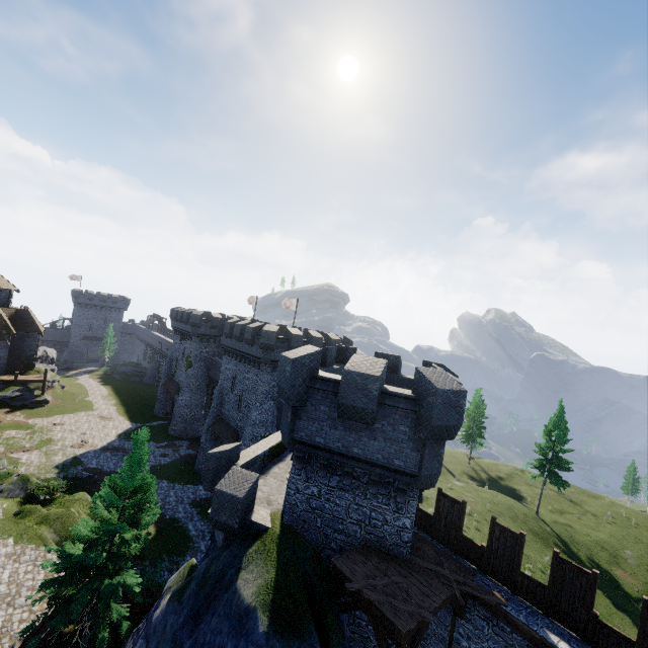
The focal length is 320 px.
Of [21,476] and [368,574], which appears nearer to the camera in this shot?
[368,574]

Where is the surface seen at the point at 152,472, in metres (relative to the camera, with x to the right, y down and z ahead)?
(-18.16, 15.69, 34.28)

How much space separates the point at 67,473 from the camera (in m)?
30.7

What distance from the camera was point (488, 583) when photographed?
11078mm

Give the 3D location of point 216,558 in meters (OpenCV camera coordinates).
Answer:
(-4.35, 9.46, 13.08)

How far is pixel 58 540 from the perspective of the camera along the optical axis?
67.3ft

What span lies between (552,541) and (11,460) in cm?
5854

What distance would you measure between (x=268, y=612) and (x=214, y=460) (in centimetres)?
746

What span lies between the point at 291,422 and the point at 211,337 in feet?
122

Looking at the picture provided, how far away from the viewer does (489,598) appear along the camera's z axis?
10.2m

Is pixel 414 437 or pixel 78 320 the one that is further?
pixel 78 320

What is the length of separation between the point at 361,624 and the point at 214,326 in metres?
39.8

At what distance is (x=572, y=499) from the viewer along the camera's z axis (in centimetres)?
5147

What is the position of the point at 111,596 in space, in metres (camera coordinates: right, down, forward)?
(-9.44, 12.14, 14.41)

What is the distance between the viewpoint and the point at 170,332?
78.1m

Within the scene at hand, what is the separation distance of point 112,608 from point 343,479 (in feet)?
46.3

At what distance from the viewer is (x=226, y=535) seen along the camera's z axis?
1365 centimetres

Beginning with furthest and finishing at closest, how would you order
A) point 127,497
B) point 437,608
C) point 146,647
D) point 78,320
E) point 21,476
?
point 78,320
point 21,476
point 127,497
point 146,647
point 437,608

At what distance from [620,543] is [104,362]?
99.2 meters

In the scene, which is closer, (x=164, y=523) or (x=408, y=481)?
(x=408, y=481)

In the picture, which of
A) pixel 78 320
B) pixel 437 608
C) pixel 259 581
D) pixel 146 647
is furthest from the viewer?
pixel 78 320

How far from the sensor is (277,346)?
30422 mm

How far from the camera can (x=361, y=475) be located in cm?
1214
